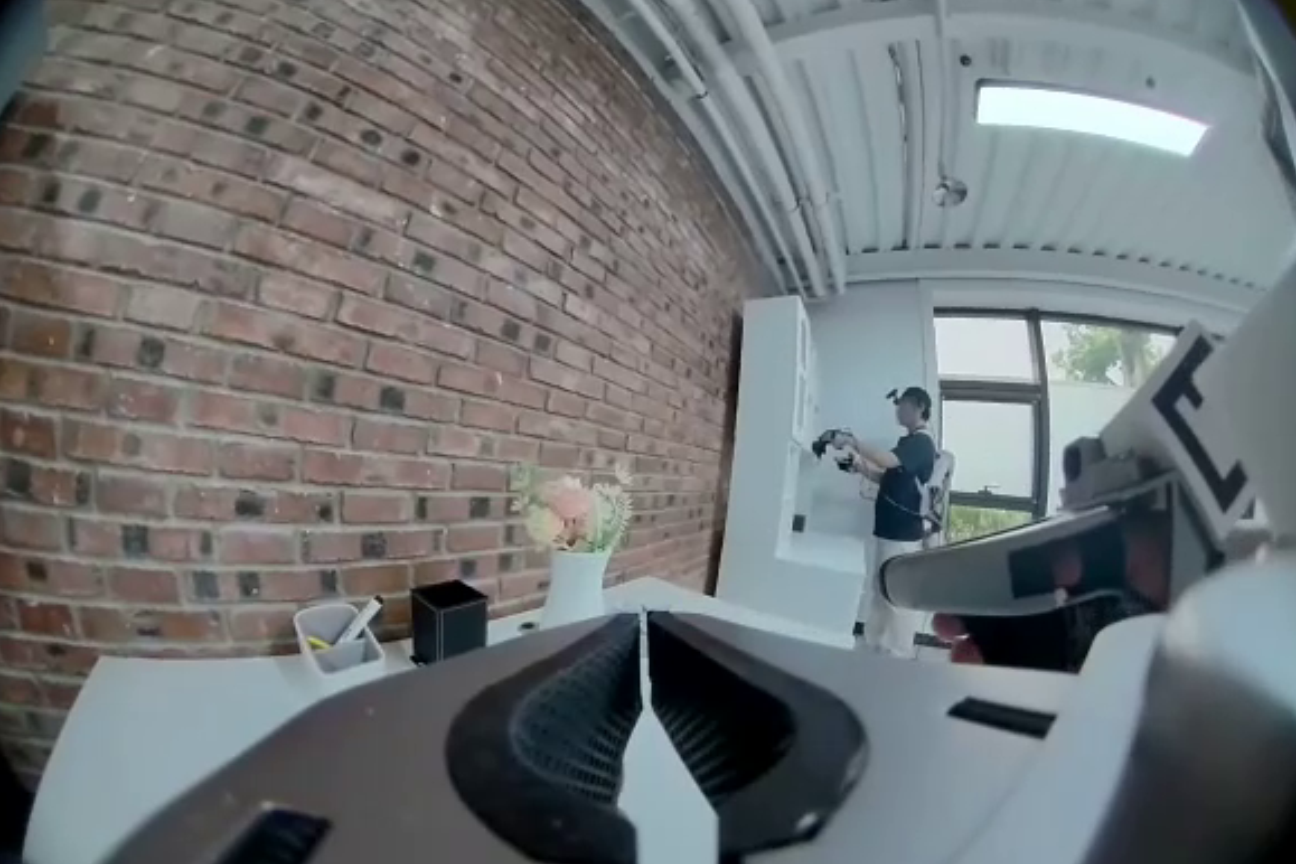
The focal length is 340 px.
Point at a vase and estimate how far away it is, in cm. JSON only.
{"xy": [576, 576], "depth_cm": 38.1}
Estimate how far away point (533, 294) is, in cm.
66.2
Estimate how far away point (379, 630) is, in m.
0.442
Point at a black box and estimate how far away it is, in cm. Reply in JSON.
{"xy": [453, 612], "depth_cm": 41.4}
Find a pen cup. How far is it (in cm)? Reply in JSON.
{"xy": [339, 614], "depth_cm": 36.9}
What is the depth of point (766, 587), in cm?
129.9
